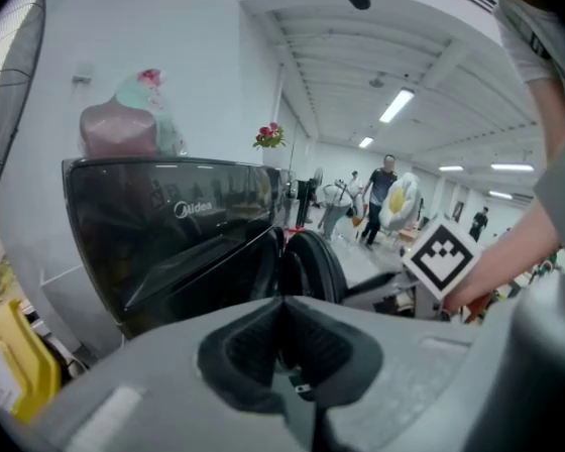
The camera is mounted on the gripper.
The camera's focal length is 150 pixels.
Operator: Could you work out the distance between point (368, 308) and point (383, 309)? Measure in centimetres.
Robot: around 2.1 centimeters
Operator: Depth to point (368, 308), please. Measure in centimetres.
Robot: around 18.3 centimeters
Operator: what is distance of point (207, 200) to the camera
Measure in centimetres.
Robot: around 15.8 centimeters
Operator: Compare point (383, 309) with point (394, 253): which one is closer to the camera?
Robot: point (383, 309)
Operator: Is distance camera to point (192, 210) smaller than 7 centimeters? Yes or no?
Robot: no
Operator: Seen from the camera, which is farther off, point (272, 176) or point (200, 250)?
Robot: point (272, 176)
